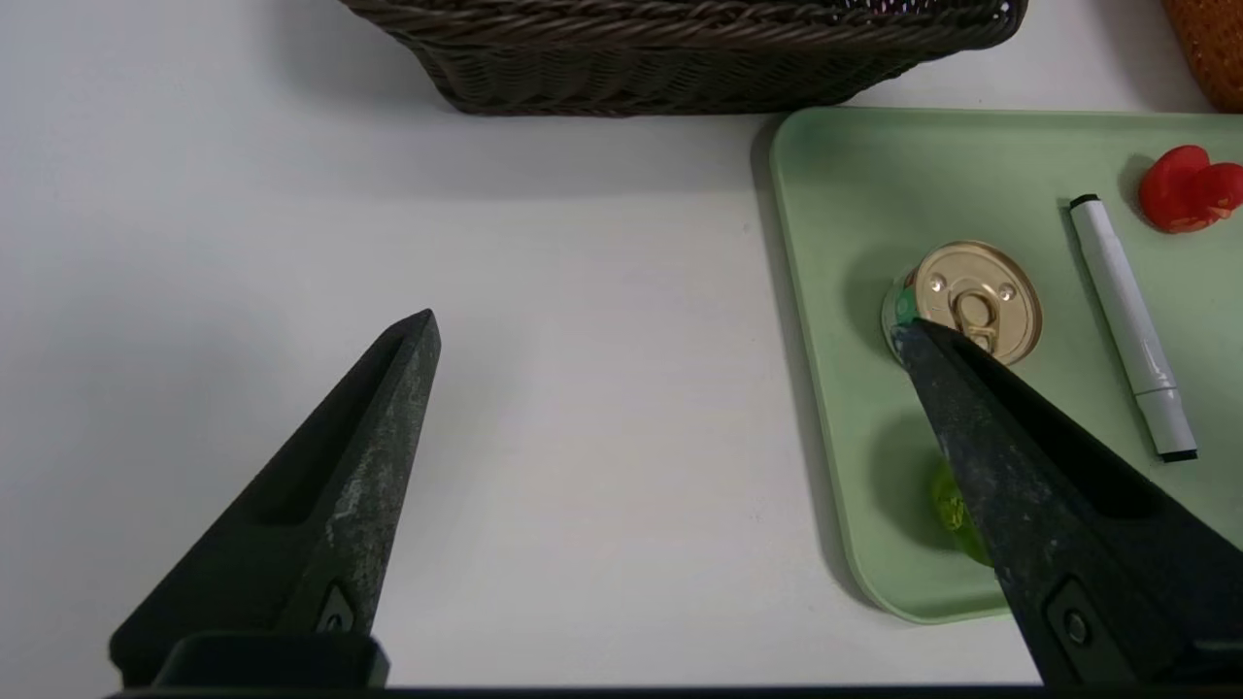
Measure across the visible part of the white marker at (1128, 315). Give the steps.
Real span ≈ 15.1 cm
Edges: (1084, 195), (1181, 460)
Apparent span = √((1181 − 1084)² + (460 − 195)²) = 282 px
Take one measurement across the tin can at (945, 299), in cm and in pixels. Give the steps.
Real span ≈ 7.1 cm
Edges: (886, 295), (1040, 306)
Apparent span = √((1040 − 886)² + (306 − 295)²) = 154 px
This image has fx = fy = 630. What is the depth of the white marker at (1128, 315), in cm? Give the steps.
Depth = focal length × real span / apparent span = 630 × 15.1 / 282 = 33.7 cm
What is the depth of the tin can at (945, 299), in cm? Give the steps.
Depth = focal length × real span / apparent span = 630 × 7.1 / 154 = 29.0 cm
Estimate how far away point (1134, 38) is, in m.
0.428
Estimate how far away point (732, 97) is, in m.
0.334
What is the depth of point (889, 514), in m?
0.292
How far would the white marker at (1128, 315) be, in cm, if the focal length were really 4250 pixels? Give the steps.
Depth = focal length × real span / apparent span = 4250 × 15.1 / 282 = 227.6 cm
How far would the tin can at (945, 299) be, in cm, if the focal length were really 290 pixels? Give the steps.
Depth = focal length × real span / apparent span = 290 × 7.1 / 154 = 13.4 cm
